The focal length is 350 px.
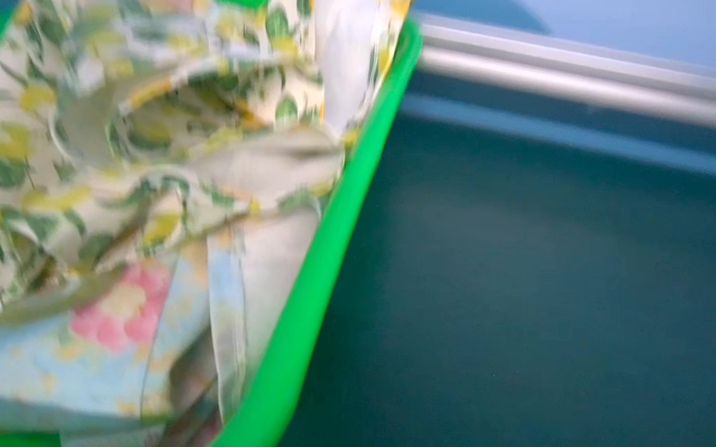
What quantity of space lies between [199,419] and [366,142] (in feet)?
0.486

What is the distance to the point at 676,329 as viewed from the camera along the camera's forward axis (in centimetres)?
22.2

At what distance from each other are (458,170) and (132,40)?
0.810 feet

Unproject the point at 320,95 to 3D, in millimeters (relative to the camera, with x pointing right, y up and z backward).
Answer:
(-23, 75, -240)

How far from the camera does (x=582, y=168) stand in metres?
0.335

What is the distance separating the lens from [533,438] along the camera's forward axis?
0.582 feet

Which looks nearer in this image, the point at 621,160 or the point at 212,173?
the point at 212,173

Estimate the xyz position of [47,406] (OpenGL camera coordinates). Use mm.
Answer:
(-127, -71, -143)

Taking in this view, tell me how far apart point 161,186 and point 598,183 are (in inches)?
13.93

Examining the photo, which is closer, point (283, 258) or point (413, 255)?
point (283, 258)

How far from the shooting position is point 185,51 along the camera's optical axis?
19.6 centimetres

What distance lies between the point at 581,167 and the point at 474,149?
0.348ft

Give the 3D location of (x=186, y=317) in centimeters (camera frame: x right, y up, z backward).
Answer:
(-8.0, -4.2, -16.5)

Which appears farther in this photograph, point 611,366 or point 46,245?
point 611,366

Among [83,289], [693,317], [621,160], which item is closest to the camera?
[83,289]

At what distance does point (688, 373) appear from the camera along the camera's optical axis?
201mm

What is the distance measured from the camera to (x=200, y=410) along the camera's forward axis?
0.161 meters

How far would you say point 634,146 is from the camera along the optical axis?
0.350 m

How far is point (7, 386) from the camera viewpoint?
0.477 feet

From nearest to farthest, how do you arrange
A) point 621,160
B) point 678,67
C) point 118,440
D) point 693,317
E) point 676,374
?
point 118,440, point 676,374, point 693,317, point 678,67, point 621,160

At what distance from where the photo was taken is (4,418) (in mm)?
143

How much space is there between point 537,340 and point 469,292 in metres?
0.054

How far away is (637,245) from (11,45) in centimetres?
45.2
